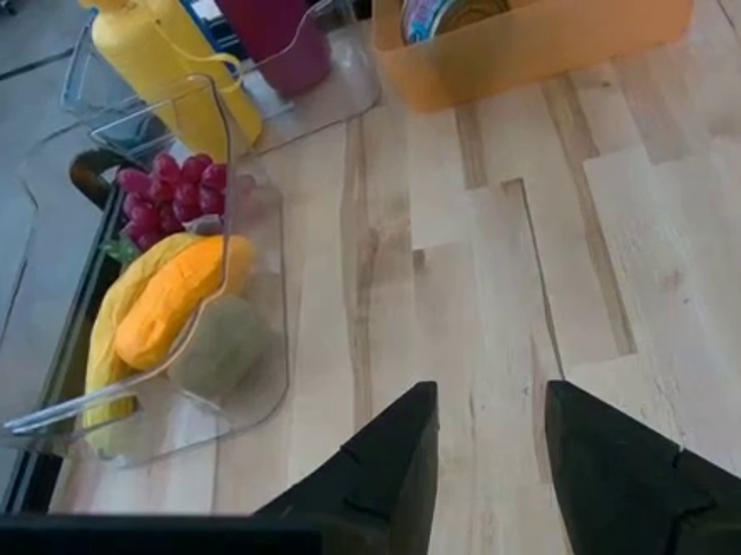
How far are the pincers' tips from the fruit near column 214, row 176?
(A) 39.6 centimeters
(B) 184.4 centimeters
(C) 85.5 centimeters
A
